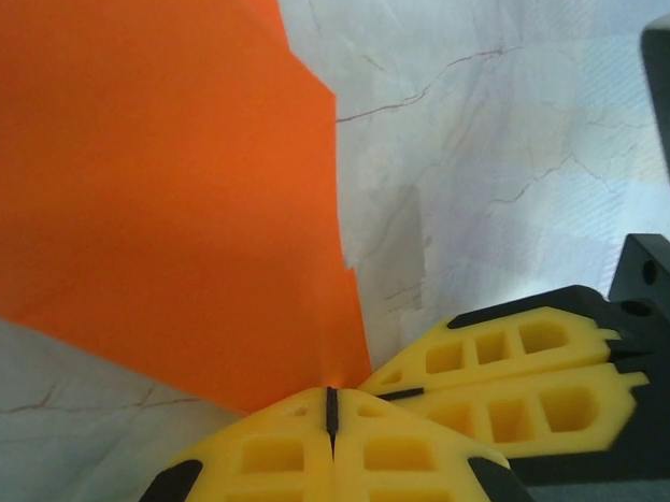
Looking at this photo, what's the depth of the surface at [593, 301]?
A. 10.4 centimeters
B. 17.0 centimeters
A
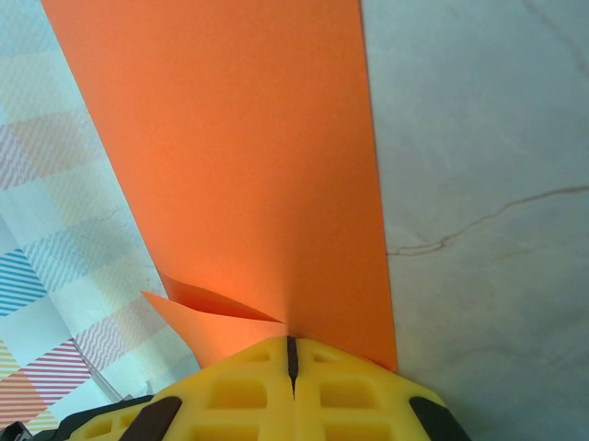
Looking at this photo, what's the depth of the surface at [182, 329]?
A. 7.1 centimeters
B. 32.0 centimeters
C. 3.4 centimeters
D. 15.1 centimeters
D
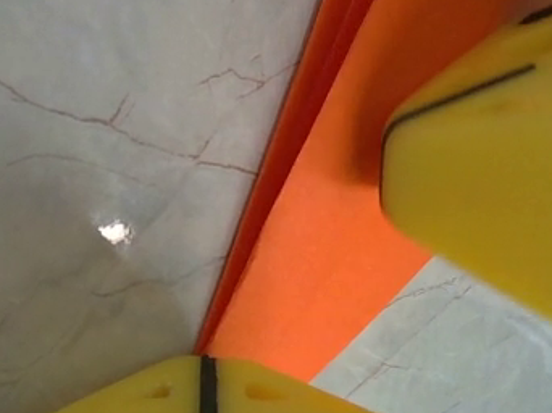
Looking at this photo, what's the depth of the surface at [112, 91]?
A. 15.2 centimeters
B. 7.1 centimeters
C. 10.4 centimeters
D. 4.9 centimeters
B
